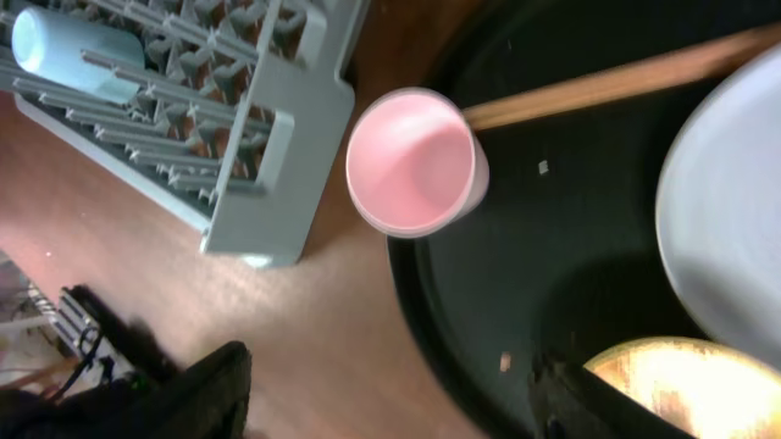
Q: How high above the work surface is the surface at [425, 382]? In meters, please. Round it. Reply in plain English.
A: It's 0.00 m up.
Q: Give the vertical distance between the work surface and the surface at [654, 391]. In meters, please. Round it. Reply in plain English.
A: Its height is 0.02 m.
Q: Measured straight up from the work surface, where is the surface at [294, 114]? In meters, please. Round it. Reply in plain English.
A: Its height is 0.06 m.
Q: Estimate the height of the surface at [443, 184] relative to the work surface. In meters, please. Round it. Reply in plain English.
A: It's 0.05 m up.
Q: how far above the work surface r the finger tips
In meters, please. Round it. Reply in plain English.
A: The tips are 0.20 m up.
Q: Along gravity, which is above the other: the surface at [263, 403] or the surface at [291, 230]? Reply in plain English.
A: The surface at [291, 230] is higher.
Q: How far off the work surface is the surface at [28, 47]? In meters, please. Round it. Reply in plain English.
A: It's 0.11 m up.
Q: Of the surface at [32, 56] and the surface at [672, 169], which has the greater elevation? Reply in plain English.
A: It's the surface at [32, 56].
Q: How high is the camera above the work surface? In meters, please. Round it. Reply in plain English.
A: It's 0.29 m up.
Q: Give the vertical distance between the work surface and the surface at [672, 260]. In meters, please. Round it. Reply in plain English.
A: It's 0.02 m up.
